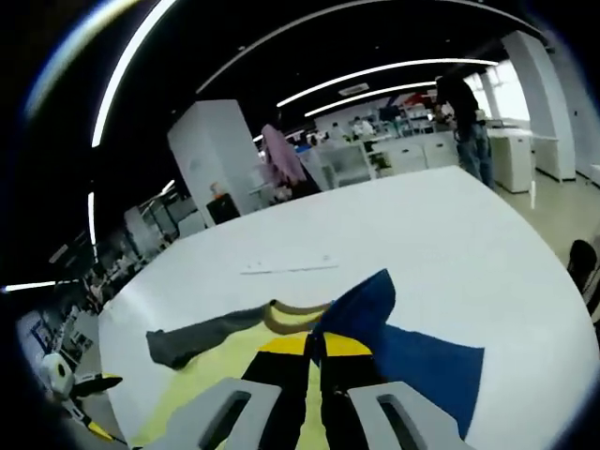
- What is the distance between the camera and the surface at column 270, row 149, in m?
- Roughly 1.663 metres
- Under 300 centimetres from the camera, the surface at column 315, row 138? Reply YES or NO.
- NO
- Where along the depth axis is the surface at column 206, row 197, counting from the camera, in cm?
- Roughly 282.6 centimetres
